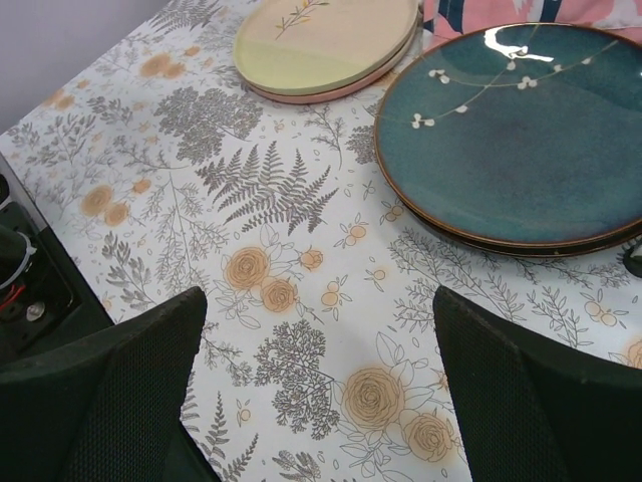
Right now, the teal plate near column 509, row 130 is 24.6 cm from the gripper tips.
